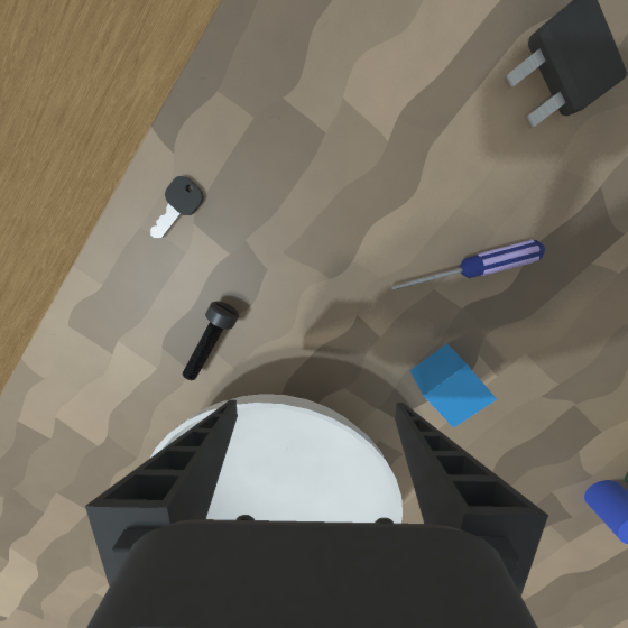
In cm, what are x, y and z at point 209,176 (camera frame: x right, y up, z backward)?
(-6.0, 7.9, -17.3)

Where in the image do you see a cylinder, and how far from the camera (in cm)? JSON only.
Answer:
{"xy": [610, 506], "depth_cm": 21.4}

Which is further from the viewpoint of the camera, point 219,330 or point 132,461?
point 132,461

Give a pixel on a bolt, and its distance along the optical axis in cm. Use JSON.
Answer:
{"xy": [219, 321], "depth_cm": 18.0}

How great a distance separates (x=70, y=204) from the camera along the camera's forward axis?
3.353 ft

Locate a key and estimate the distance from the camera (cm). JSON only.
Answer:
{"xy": [177, 204], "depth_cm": 17.5}

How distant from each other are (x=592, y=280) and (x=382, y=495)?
19.0 centimetres

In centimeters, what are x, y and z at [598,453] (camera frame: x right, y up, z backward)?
(20.9, -10.3, -22.1)

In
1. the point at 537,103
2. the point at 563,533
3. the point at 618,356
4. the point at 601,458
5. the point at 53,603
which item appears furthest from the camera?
the point at 53,603

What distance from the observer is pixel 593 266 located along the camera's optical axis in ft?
0.591

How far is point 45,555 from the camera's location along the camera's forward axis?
0.914 ft

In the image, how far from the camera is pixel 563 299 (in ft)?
0.614

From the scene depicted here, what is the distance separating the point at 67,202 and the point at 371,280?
125.7 cm

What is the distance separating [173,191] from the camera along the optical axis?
172mm

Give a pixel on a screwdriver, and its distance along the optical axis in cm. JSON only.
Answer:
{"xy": [489, 261], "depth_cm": 16.9}

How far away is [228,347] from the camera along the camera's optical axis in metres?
0.206

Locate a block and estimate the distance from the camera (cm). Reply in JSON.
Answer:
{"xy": [451, 386], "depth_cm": 17.4}

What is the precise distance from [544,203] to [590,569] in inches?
12.34

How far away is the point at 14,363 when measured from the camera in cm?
122.4

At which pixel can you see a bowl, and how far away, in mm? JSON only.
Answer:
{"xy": [298, 464], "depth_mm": 230}

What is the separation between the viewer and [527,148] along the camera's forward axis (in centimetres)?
16.2

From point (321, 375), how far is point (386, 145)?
5.77 inches

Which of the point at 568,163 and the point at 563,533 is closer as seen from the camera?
the point at 568,163
